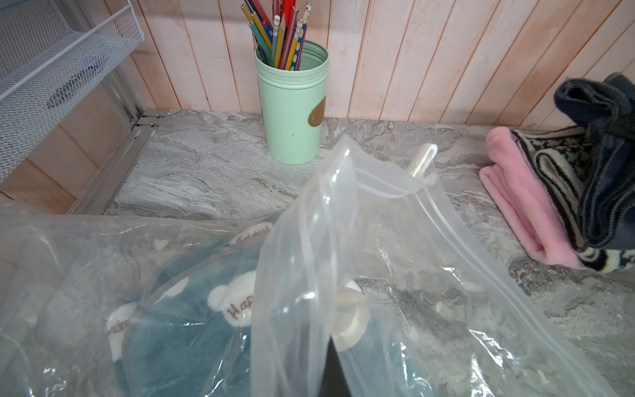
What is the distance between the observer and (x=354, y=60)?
1.412 feet

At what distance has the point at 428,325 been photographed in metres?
0.260

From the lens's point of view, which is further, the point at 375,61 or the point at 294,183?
the point at 375,61

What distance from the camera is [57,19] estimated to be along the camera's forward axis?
0.318 metres

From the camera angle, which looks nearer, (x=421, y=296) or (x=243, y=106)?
(x=421, y=296)

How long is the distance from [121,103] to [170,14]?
18.9 centimetres

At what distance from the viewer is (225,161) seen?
39.7 cm

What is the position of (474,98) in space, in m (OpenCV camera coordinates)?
(0.332, -0.198, 0.490)

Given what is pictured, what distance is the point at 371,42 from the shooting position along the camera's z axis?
1.344 ft

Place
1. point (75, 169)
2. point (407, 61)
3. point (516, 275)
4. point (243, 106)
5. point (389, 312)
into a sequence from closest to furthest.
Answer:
point (389, 312), point (516, 275), point (75, 169), point (407, 61), point (243, 106)

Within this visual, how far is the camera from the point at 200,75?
1.453 ft

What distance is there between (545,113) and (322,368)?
28.10 inches

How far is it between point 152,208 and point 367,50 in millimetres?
441

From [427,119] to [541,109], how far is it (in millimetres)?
244

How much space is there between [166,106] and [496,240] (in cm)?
66.2

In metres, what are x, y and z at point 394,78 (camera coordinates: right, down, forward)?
(0.151, -0.222, 0.455)

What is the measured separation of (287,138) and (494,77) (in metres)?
0.432

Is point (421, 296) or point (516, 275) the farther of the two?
point (516, 275)

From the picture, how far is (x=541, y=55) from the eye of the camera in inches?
17.02

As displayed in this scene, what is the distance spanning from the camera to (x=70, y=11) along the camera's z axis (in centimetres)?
33.1

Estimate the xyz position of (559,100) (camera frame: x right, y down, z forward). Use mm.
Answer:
(323, -123, 313)

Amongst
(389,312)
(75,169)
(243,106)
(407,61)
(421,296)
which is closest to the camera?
(389,312)

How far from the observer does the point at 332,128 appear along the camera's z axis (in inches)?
18.21
